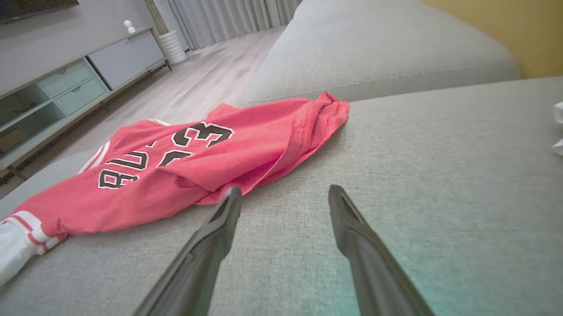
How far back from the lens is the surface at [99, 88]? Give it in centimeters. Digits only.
179.3

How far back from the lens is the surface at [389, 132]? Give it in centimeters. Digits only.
21.9

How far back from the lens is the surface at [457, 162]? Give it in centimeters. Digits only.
16.8

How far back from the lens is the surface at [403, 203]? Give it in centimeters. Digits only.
15.5

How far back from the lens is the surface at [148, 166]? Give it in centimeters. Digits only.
27.1

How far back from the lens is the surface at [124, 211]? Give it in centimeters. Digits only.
18.5

